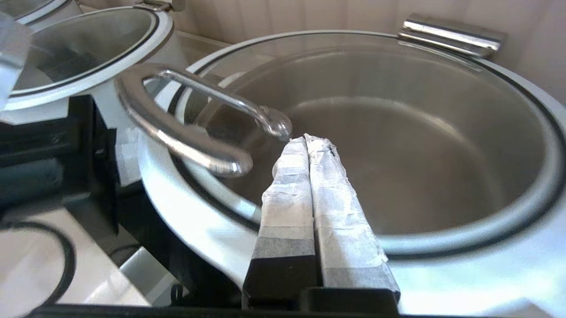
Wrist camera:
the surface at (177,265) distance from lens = 31 cm
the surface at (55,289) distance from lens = 31 cm
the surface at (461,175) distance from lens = 26 cm
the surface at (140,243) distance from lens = 34 cm
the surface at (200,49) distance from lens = 63 cm
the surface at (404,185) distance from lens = 28 cm
